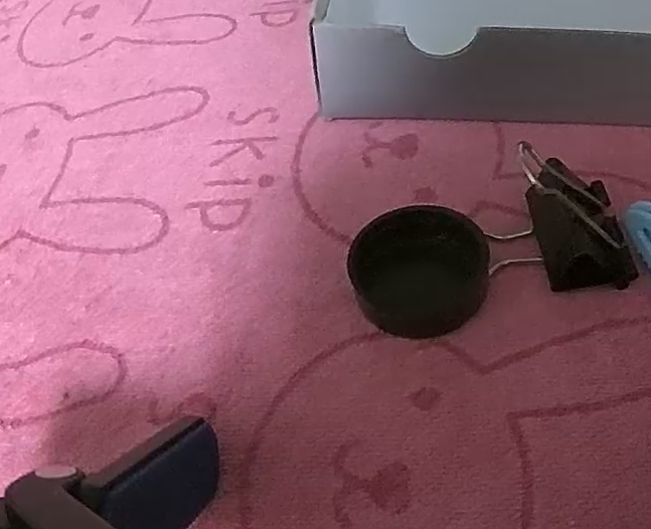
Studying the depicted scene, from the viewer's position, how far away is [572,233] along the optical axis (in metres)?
0.174

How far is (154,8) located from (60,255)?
0.139 m

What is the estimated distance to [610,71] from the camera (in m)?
0.199

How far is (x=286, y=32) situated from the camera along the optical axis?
10.77 inches

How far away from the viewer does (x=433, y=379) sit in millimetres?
168

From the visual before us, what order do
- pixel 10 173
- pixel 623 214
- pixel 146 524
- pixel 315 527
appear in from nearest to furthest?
pixel 146 524 → pixel 315 527 → pixel 623 214 → pixel 10 173

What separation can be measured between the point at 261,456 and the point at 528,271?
0.080 m

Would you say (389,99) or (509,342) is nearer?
(509,342)

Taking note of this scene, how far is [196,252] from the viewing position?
0.670 ft

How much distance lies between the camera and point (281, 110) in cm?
24.1

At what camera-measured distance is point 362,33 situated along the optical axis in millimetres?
204

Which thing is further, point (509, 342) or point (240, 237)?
point (240, 237)

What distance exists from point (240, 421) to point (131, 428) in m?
0.027

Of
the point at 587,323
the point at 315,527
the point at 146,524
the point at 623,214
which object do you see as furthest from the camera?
the point at 623,214

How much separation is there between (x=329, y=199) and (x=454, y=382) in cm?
6.9

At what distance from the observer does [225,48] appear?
0.892 ft

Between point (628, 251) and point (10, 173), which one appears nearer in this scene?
point (628, 251)

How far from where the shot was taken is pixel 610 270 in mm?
171

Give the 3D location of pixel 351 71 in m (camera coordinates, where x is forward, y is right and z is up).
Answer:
(0.215, 0.007, 0.056)

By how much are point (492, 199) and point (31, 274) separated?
13.4 cm

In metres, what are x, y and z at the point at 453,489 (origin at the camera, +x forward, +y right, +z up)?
(0.150, 0.026, -0.047)

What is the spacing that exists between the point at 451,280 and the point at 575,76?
0.076 m

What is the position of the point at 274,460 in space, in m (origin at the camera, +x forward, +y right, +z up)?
(0.161, -0.012, -0.042)
